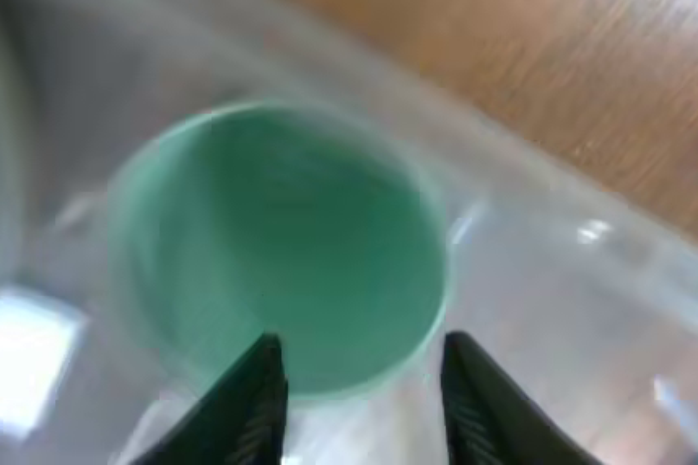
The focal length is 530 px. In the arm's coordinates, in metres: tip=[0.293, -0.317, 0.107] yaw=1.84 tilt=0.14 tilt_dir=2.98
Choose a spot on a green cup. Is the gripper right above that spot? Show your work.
Green cup: pixel (254, 173)
Going straight down, the gripper lands at: (351, 176)
Error right in the picture: about -0.034 m
Error up in the picture: about 0.001 m
Picture right, in the arm's axes = (cos(yaw), sin(yaw)) = (cos(1.84), sin(1.84)) = (-0.266, 0.964)
Picture up, in the arm's axes = (-sin(yaw), cos(yaw)) = (-0.964, -0.266)
Move = error right * picture right + error up * picture up = -0.034 * (-0.266, 0.964) + 0.001 * (-0.964, -0.266) = (0.008, -0.033) m
New position = tip + move = (0.293, -0.317) + (0.008, -0.033) = (0.301, -0.350) m
Length of the move = sqrt(0.008^2 + (-0.033)^2) = 0.034 m
Lined up (within 0.02 m)? 0.034 >= 0.02, so no
